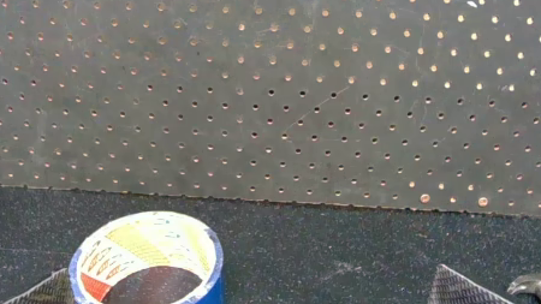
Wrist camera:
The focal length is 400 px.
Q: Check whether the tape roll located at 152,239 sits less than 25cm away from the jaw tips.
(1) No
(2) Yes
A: 2
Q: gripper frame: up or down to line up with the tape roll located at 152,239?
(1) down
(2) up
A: 1
